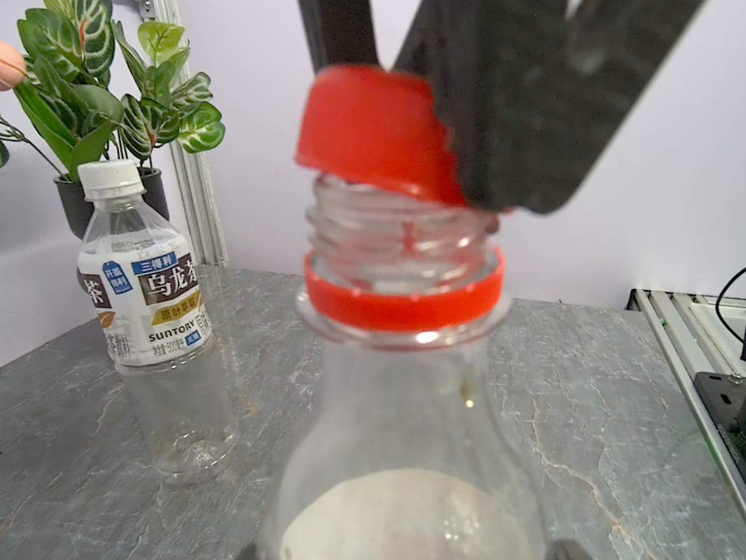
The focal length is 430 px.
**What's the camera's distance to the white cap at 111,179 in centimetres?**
24.1

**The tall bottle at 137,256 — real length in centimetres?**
21.5

